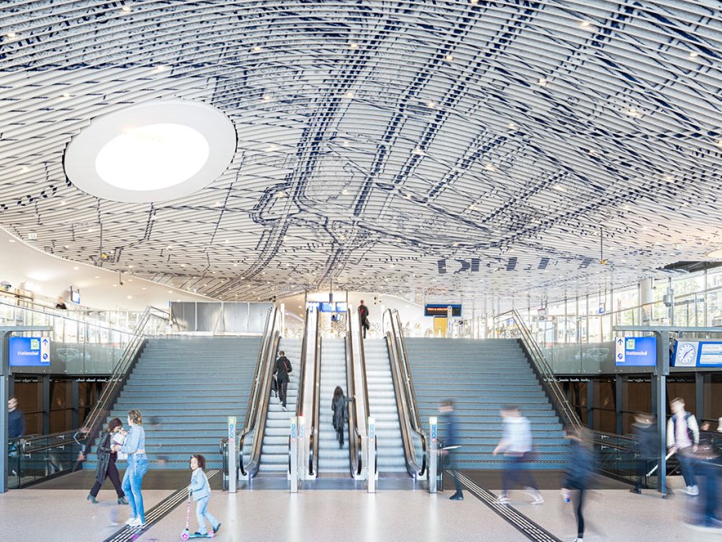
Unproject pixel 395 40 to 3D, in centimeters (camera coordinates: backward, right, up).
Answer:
(-1248, 50, 332)

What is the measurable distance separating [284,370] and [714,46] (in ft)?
32.3

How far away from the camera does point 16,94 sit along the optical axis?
42.8 ft

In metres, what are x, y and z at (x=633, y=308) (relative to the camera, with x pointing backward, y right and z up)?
(-19.64, 6.12, -0.84)

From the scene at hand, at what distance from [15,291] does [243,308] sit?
34.3 ft

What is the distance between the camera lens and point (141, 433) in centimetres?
941

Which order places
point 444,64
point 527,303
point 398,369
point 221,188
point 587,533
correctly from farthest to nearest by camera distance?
1. point 527,303
2. point 221,188
3. point 398,369
4. point 444,64
5. point 587,533

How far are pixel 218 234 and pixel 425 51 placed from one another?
1583 centimetres

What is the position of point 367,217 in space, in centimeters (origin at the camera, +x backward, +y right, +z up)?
(-2569, 18, 160)

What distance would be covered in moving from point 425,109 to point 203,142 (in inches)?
226

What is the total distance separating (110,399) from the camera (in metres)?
17.8

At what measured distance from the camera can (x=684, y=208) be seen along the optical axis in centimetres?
2102

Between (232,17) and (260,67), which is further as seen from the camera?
(260,67)

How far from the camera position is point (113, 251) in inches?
1160

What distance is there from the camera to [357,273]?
3901 cm

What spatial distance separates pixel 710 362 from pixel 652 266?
21.1 meters

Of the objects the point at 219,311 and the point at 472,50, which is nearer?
the point at 472,50

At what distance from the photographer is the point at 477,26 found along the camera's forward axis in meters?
11.7

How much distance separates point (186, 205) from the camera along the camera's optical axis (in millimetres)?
23099

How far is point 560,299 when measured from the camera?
4727 cm

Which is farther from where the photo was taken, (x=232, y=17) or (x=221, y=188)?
(x=221, y=188)

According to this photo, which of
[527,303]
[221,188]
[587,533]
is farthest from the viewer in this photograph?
[527,303]

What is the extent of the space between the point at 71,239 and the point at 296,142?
1091 cm
